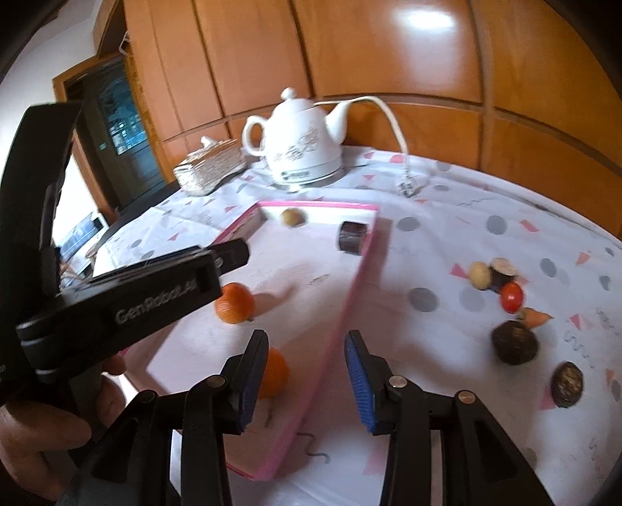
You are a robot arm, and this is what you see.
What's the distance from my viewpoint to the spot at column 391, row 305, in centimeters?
20.3 centimeters
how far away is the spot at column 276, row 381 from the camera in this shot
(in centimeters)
14.6 centimeters
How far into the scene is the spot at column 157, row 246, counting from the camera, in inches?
15.7 inches
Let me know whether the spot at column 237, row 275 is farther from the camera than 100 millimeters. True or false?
true
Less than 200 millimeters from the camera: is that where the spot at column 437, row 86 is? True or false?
false
